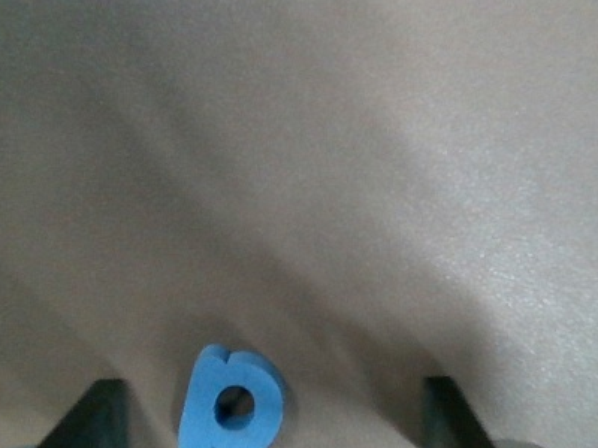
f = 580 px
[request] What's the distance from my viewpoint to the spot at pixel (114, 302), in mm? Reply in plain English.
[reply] From the viewpoint of this photo, the spot at pixel (114, 302) is 148mm away.
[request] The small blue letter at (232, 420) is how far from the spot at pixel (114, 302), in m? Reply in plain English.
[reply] The estimated distance from the small blue letter at (232, 420) to the spot at pixel (114, 302) is 0.042m.
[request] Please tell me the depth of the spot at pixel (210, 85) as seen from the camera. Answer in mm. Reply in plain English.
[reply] The spot at pixel (210, 85) appears at a camera distance of 138mm.
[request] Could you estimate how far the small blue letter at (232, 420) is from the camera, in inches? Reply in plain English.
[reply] The small blue letter at (232, 420) sits 5.8in from the camera.
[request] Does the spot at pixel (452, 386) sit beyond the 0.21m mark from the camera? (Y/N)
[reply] N
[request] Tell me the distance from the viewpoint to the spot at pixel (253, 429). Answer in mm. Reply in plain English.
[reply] The depth of the spot at pixel (253, 429) is 144mm.
